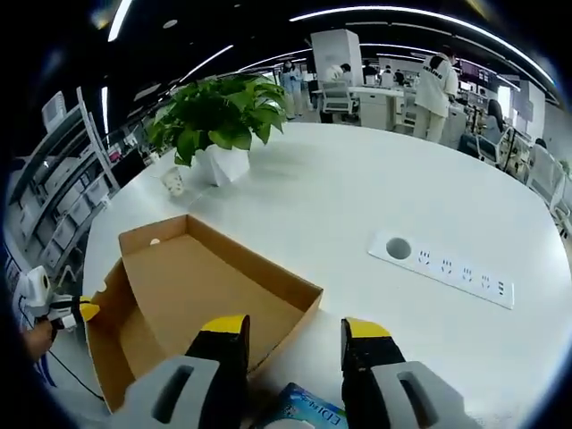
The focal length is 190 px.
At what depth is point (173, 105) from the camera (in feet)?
0.843

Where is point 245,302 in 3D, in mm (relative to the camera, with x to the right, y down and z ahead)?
(-59, 86, 205)

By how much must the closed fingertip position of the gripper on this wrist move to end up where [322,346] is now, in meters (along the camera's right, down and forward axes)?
(0.019, 0.079, 0.059)

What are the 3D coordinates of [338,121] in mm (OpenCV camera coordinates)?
(741, -1877, 2850)

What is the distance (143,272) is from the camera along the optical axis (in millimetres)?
205

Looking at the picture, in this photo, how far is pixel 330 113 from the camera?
2816 millimetres

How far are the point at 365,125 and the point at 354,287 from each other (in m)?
2.957

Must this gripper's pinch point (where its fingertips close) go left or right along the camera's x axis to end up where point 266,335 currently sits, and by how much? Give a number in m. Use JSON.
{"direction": "left", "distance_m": 0.041}

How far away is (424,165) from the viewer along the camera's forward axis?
42.0 cm

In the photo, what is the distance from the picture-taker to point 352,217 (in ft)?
1.062

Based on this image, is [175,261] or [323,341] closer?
[323,341]

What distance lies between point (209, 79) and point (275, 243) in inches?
15.13

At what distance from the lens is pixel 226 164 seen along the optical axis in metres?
0.450

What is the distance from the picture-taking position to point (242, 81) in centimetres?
31.5

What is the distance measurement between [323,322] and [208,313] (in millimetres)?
135

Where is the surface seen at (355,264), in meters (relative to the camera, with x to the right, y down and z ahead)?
(0.085, 0.050, 0.257)

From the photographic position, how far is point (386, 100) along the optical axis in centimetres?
198.7

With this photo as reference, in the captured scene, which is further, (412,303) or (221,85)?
(221,85)

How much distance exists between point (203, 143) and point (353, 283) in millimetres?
413

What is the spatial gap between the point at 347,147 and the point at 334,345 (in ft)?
1.792

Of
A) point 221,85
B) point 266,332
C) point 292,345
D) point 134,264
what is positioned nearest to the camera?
point 266,332

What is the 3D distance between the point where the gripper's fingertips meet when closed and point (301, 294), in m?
0.076

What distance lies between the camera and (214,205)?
43.1cm

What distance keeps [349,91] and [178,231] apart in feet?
9.940

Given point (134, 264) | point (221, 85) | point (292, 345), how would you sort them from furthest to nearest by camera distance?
point (221, 85), point (134, 264), point (292, 345)

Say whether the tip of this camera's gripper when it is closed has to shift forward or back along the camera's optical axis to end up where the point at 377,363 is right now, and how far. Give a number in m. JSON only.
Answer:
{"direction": "back", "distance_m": 0.071}

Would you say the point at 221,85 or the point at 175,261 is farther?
the point at 221,85
